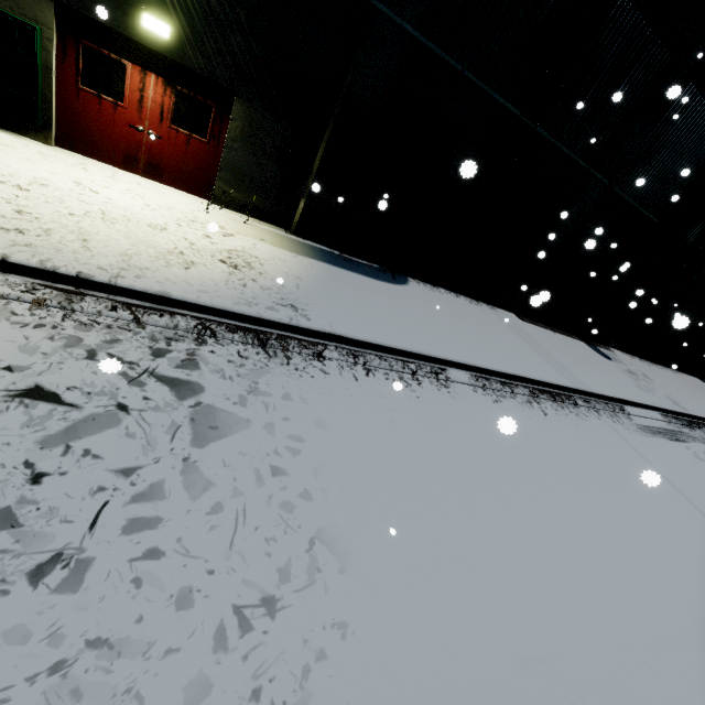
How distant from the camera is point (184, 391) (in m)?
3.96

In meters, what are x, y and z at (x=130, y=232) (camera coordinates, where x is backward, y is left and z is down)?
(-5.70, 3.59, -1.93)

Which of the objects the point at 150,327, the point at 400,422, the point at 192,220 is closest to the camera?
the point at 150,327

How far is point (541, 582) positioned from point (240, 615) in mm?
3399

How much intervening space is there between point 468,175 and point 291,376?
3.32 metres

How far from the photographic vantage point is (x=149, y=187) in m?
7.55

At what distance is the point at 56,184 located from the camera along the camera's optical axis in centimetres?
592

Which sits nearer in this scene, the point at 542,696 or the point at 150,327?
the point at 542,696

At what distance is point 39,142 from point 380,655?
10.0 metres

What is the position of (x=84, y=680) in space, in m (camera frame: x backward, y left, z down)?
(-2.02, 1.54, 1.88)

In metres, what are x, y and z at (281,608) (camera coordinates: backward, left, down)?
(-2.71, 0.55, 1.97)

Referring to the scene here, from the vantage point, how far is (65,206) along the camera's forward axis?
216 inches

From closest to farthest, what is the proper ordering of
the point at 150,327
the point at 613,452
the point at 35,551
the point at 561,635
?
the point at 35,551
the point at 561,635
the point at 150,327
the point at 613,452

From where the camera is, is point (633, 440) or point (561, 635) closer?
point (561, 635)

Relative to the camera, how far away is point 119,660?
84.0 inches

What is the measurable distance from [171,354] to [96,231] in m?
2.60

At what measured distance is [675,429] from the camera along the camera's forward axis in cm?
1168

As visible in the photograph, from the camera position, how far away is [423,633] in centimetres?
302

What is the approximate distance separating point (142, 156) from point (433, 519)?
29.5 feet

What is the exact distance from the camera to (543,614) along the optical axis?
146 inches

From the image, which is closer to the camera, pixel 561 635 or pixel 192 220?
pixel 561 635

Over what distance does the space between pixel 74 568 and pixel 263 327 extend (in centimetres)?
370

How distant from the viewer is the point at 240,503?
3.22 m
